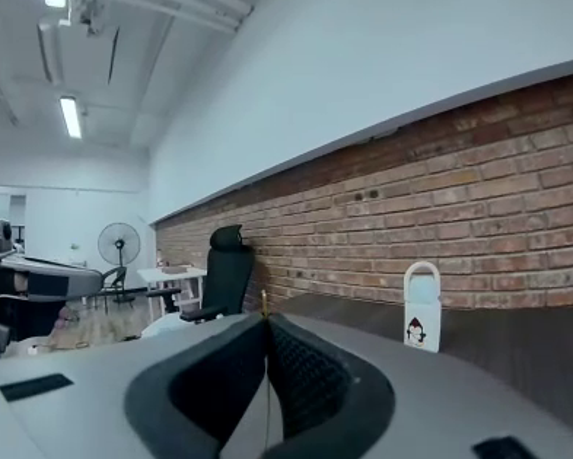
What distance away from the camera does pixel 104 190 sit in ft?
11.211

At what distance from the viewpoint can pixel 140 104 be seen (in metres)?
2.625

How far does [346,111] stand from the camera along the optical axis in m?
0.777

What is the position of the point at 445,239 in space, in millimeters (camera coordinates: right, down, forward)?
(549, 47, 680)

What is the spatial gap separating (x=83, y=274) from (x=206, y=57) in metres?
2.592

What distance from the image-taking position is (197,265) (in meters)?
2.296

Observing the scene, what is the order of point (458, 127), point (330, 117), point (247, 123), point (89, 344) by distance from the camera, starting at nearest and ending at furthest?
1. point (458, 127)
2. point (330, 117)
3. point (247, 123)
4. point (89, 344)

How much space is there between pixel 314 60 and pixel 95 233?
449.9 cm

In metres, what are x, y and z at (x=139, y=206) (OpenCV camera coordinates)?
(-2.925, -0.409, 3.834)

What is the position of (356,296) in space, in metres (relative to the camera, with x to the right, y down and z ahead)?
(0.307, 0.298, 0.945)

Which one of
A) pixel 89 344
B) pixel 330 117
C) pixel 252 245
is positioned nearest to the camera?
pixel 330 117

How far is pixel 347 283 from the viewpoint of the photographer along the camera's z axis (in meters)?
0.978

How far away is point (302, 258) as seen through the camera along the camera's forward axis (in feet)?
3.859

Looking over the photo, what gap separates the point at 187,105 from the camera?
7.234 ft

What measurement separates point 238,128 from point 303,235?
846 millimetres

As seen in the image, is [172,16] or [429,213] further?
[172,16]

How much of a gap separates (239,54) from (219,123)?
0.570 m

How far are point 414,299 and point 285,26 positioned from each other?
1.470 meters

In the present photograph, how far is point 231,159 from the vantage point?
1437 millimetres

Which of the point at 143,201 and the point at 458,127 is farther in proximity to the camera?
the point at 143,201

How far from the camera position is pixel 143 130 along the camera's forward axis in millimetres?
3365

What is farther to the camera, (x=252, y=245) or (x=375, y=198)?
(x=252, y=245)

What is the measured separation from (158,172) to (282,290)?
10.526 ft
